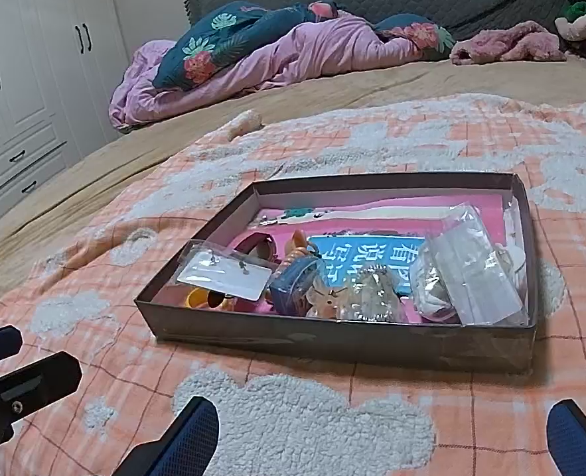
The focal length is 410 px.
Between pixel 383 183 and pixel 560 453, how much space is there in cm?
37.1

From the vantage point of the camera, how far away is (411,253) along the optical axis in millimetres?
341

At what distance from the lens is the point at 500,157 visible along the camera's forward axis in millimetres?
496

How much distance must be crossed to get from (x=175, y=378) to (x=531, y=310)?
0.258m

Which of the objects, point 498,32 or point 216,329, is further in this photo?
point 498,32

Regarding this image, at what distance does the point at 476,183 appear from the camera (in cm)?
38.4

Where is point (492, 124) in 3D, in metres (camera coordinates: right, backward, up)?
(0.333, -0.626, 0.206)

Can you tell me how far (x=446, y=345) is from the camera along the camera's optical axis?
218 millimetres

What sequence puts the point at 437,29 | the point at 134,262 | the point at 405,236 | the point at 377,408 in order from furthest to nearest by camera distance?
the point at 437,29
the point at 134,262
the point at 405,236
the point at 377,408

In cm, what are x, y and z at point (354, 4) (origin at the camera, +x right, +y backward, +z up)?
(25.4, -188.1, 123.6)

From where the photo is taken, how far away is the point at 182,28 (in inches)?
98.58

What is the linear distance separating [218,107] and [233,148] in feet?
2.702

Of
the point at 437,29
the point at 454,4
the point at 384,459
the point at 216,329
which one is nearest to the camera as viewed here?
the point at 384,459

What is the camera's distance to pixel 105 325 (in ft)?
1.242

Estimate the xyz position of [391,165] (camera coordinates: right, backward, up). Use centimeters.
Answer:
(12.6, -52.1, 9.7)

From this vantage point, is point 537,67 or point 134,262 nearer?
point 134,262

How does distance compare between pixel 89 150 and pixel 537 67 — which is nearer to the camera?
pixel 537 67

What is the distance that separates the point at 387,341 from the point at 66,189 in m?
1.201

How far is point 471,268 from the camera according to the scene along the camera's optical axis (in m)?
0.236

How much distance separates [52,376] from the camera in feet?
0.480

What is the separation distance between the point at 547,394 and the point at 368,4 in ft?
6.999

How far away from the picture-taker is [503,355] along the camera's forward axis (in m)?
0.206

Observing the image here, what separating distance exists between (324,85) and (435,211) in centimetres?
105.6
